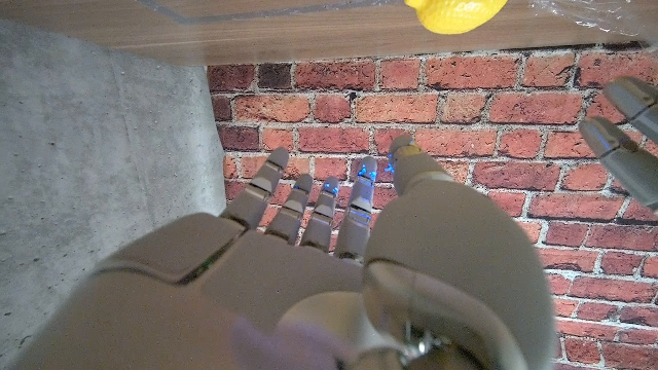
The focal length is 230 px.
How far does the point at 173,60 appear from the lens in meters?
0.513

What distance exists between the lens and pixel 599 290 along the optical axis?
0.602 m

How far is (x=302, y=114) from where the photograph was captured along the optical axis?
22.34 inches

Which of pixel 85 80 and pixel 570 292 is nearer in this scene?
pixel 85 80

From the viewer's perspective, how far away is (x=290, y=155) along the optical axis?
1.974ft

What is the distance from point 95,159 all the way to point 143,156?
9.3cm

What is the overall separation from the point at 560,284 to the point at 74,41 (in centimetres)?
115.6

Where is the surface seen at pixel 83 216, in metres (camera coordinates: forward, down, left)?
(0.401, 0.038, 0.437)

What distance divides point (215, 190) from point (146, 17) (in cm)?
48.0

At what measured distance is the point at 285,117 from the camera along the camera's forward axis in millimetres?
576

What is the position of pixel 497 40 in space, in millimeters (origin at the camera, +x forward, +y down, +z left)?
(421, -260, -302)

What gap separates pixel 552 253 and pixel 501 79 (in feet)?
1.410

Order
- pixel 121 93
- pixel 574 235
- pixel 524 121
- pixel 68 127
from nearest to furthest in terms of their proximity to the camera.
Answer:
pixel 68 127 → pixel 121 93 → pixel 524 121 → pixel 574 235

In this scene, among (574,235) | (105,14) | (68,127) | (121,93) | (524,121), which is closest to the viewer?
(105,14)

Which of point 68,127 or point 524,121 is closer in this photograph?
point 68,127

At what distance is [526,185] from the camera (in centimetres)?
54.2

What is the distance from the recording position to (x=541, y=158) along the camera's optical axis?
523 millimetres

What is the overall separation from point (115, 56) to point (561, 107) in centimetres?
91.5

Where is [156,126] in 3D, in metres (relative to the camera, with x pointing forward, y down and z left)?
(0.535, -0.143, 0.412)

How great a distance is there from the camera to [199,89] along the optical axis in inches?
25.99

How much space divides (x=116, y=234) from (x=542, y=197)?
3.074 ft

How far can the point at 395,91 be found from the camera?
20.79 inches

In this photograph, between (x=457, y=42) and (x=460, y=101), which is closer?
(x=457, y=42)
